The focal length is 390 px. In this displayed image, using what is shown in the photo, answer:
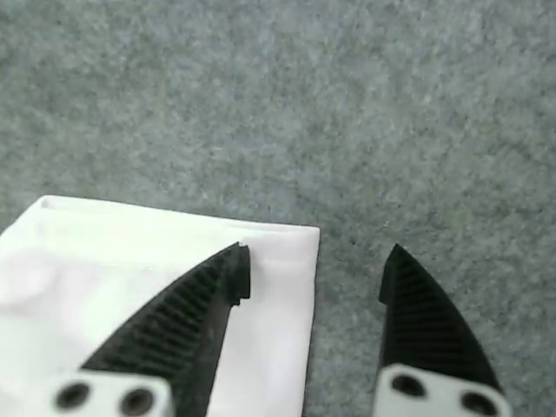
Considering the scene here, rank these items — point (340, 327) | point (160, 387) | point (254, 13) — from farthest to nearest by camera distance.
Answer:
point (340, 327) → point (254, 13) → point (160, 387)

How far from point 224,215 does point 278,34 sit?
0.058m

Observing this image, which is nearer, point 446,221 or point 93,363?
point 93,363

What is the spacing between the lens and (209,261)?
0.116 meters

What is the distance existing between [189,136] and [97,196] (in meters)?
0.036

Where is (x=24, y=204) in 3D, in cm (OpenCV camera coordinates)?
(-8.1, 0.0, 12.8)

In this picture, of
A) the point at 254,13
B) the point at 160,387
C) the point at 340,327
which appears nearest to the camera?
the point at 160,387

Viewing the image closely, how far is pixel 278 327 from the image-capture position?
0.137 m

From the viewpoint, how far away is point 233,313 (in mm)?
136

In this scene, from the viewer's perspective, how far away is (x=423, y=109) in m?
0.121

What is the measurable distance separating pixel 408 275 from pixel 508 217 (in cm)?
4.5

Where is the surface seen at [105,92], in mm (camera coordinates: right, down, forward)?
(-51, -34, 121)

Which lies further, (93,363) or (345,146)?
(345,146)

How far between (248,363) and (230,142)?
0.078 meters

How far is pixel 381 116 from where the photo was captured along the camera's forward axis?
0.398 feet

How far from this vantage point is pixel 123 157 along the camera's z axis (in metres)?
0.125

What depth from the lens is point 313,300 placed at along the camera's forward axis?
0.135 metres

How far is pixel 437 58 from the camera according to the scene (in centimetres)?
11.8

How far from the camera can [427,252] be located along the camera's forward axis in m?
0.131

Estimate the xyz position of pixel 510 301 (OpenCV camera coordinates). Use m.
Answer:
(0.080, 0.033, 0.134)

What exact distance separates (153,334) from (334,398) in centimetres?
8.4

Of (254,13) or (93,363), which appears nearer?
(93,363)
